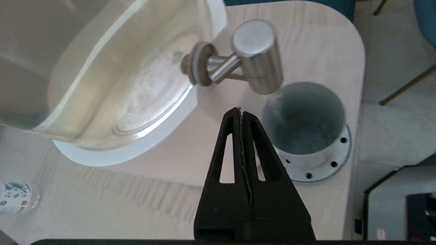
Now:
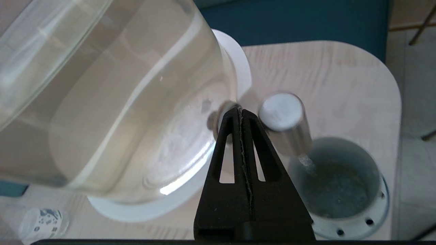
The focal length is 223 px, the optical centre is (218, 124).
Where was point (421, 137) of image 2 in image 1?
[379, 102]
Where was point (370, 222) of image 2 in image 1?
[334, 164]
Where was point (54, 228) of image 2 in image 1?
[24, 202]
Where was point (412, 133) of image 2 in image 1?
[372, 98]
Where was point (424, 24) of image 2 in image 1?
out of view
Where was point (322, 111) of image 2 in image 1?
[294, 69]
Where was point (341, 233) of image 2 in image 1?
[309, 176]
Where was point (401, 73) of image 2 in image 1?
[365, 42]
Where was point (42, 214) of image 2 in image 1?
[8, 188]
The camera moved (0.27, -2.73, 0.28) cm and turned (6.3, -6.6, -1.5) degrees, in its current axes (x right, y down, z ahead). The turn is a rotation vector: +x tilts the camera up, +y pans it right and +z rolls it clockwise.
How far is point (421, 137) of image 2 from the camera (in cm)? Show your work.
Match in image 1: (379, 102)
Lens distortion: small
With the camera's turn undone = (379, 102) rotated by (-6.3, 6.6, 1.5) degrees = (421, 131)
Disparity in y = 131 - 137 = -6 px, too small to triangulate
Depth ≈ 88.1 cm
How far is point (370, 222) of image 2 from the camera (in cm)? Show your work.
Match in image 1: (334, 164)
Lens distortion: small
With the camera's turn undone = (334, 164) rotated by (-6.3, 6.6, 1.5) degrees = (371, 198)
Disparity in y = 198 - 222 = -24 px
Pixels from centre = 198 - 124 = 74 px
Depth = (focal length × move down - pixels from centre × move ahead) / disparity = (223 × (-2.73) - 74 × 0.28) / (-24) = (-608.79 - 20.72) / (-24) = -629.51 / (-24) = 26.2 cm
